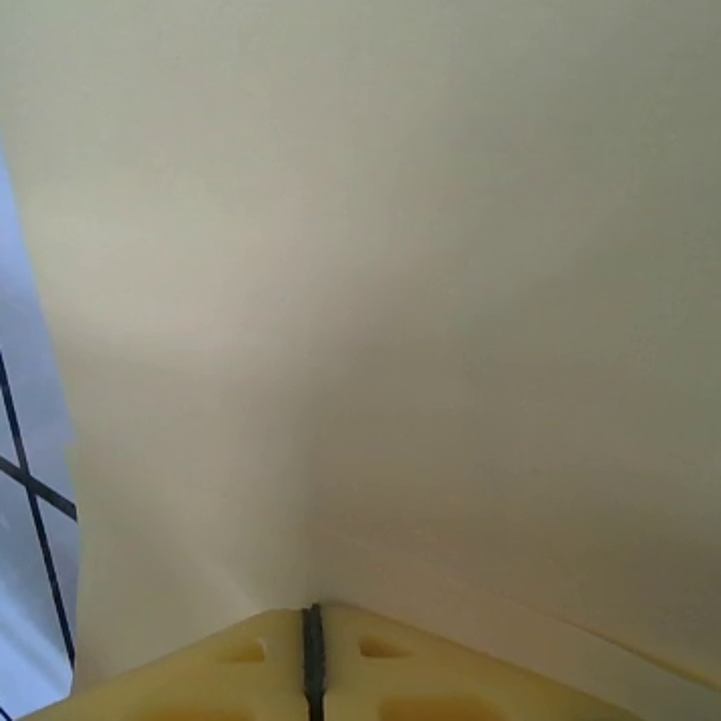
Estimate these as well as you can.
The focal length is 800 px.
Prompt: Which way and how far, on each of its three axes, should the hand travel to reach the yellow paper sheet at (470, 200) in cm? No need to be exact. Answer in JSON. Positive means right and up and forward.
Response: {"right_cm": 1, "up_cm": 6, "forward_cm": -1}

